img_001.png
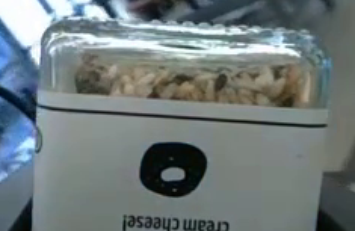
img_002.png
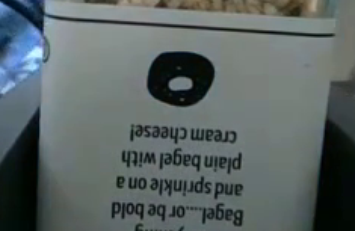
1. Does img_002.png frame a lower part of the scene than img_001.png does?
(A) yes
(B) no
A
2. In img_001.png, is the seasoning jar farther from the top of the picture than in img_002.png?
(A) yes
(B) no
A
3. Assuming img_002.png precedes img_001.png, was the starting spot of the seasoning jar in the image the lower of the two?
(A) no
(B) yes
A
